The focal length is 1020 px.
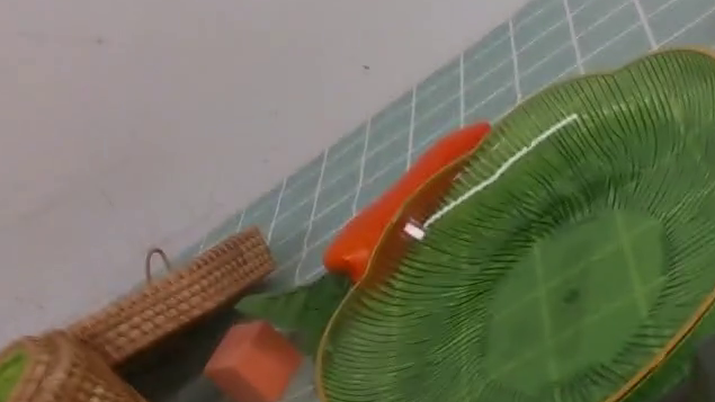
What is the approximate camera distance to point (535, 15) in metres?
0.746

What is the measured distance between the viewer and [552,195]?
0.534m

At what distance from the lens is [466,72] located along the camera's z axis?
29.94 inches

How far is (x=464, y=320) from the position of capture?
0.521m

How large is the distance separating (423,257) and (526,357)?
10.8cm

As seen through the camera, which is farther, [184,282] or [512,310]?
[184,282]

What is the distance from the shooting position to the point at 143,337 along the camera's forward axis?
0.625 meters

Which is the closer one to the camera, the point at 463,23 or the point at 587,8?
the point at 587,8

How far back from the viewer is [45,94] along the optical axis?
0.867 m

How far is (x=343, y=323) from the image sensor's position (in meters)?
0.536

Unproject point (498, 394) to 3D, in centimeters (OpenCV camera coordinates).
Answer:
(6.3, 8.7, 46.0)

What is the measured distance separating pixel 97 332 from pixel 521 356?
270 millimetres

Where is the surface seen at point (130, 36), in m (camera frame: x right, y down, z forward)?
(-0.181, -0.132, 0.831)

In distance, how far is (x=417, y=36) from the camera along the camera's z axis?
803 mm

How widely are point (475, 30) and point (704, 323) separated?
18.77 inches

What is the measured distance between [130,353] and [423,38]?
13.37 inches

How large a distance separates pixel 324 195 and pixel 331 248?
0.599 ft

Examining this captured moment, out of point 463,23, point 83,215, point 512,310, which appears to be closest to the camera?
point 512,310

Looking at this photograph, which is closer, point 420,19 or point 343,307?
point 343,307

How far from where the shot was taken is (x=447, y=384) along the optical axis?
0.492 metres

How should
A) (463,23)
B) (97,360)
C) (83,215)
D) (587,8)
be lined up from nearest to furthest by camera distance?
(97,360) < (587,8) < (463,23) < (83,215)

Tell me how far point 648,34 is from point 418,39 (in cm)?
24.2

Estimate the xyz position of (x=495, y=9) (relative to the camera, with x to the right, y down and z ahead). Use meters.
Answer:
(0.107, -0.149, 0.782)
